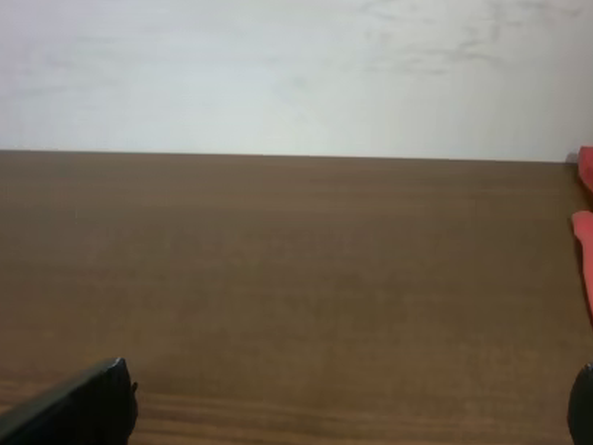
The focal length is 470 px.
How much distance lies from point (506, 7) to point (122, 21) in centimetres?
44.9

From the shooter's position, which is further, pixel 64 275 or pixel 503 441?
pixel 64 275

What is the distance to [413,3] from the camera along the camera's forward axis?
52.1 cm

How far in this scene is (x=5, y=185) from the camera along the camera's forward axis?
59.6 centimetres

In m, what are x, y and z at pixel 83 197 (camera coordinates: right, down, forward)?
(-0.237, -0.029, 0.560)

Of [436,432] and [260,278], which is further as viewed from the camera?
[260,278]

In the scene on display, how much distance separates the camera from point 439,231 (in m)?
0.458

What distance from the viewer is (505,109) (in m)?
0.567

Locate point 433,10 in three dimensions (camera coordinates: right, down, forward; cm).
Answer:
(15.8, -24.4, 52.1)

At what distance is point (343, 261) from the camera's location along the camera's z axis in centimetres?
42.6

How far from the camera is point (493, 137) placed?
23.10 inches

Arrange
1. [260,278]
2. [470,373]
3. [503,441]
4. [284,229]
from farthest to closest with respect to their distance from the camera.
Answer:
[284,229] → [260,278] → [470,373] → [503,441]

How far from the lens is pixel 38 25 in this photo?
59.5 centimetres

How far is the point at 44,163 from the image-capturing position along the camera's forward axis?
2.125 ft

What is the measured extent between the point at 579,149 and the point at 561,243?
22.3 cm

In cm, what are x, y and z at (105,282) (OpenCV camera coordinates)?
(-15.8, 5.0, 41.7)

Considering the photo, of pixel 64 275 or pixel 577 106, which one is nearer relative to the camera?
pixel 64 275

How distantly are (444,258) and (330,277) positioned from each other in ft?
0.349

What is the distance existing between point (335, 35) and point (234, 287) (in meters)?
0.327

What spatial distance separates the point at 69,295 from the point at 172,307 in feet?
0.295

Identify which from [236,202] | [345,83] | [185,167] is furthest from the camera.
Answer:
[185,167]

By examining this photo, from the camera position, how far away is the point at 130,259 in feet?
1.462

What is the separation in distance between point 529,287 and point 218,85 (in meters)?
0.432
